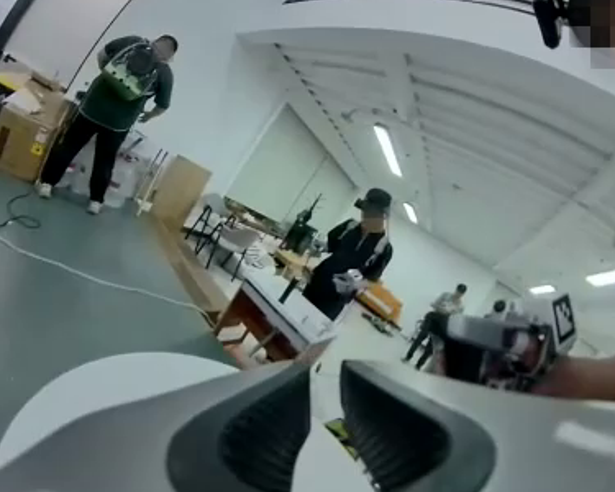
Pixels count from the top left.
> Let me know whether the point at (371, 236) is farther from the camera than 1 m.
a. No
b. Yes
b
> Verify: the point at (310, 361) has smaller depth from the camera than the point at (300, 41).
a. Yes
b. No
a
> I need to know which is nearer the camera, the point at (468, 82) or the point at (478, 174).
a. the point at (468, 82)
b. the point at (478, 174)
a
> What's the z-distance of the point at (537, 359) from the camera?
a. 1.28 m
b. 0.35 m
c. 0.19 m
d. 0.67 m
c
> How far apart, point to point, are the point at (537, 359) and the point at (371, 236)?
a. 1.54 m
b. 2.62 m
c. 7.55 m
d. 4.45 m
a
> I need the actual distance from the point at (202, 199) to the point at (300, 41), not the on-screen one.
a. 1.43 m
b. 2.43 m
b
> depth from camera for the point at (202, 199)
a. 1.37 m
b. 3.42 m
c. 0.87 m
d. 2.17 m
b
